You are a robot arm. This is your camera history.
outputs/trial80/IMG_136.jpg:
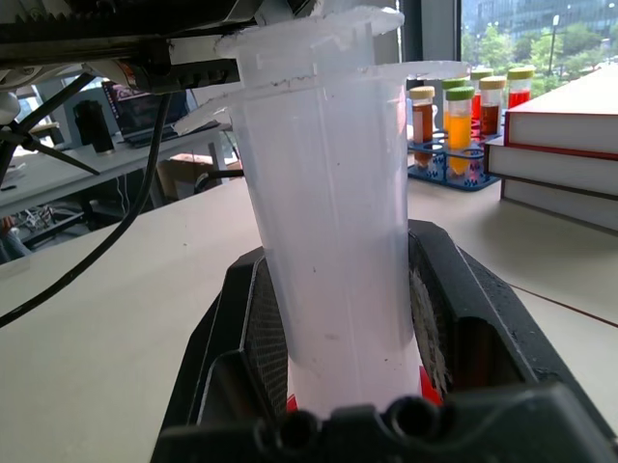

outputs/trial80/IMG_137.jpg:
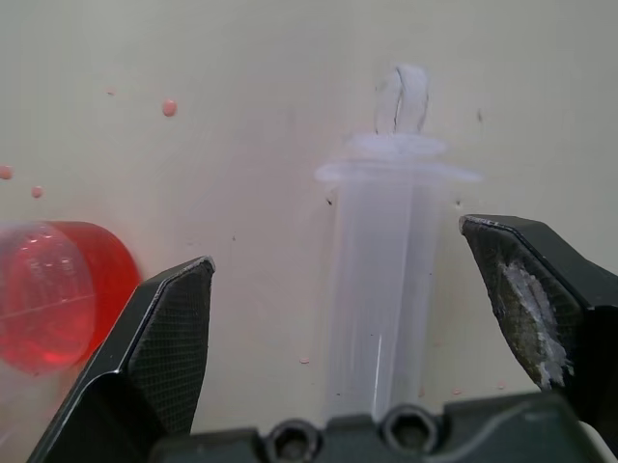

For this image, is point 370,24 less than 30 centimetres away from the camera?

Yes.

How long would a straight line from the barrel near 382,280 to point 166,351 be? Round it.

6 centimetres or so.

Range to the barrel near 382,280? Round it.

About 11 centimetres.

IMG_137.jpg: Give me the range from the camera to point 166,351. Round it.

Its depth is about 7 centimetres.

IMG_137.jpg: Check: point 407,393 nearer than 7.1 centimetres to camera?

No.

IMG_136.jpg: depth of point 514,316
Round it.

Somewhere near 6 centimetres.

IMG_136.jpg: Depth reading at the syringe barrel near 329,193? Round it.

Maybe 7 centimetres.

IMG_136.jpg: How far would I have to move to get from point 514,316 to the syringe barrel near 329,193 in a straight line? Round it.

It's about 4 centimetres.

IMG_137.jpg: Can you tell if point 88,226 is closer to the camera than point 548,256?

No.

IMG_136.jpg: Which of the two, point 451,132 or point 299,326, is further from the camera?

My answer is point 451,132.

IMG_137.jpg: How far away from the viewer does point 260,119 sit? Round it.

It's about 15 centimetres away.

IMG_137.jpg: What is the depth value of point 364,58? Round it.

Its depth is about 13 centimetres.

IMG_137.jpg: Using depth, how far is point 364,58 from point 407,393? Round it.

Approximately 11 centimetres.

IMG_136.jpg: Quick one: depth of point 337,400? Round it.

It's 9 centimetres away.

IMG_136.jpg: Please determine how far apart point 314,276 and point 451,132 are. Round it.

About 49 centimetres, straight-line.

